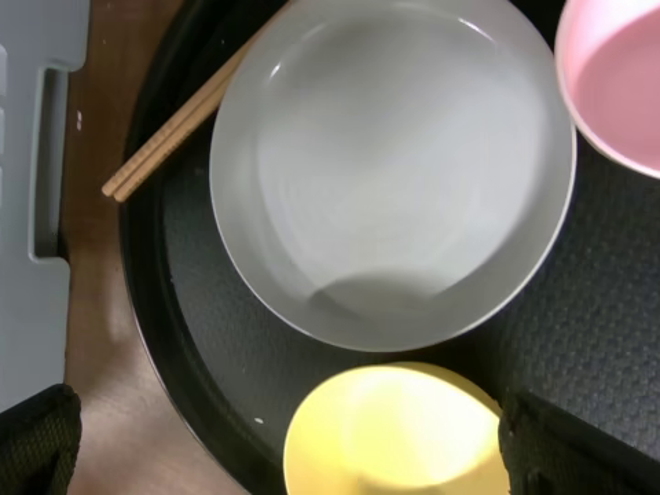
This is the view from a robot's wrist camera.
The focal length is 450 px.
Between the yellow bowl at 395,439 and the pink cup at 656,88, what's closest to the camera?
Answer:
The pink cup.
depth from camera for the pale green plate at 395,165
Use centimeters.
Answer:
23.7 cm.
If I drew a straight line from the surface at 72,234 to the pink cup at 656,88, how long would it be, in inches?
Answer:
15.3 in.
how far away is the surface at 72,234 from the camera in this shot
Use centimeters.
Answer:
35.6 cm.
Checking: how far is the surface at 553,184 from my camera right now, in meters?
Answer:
0.197 m.
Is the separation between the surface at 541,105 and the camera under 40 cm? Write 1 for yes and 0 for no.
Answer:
1
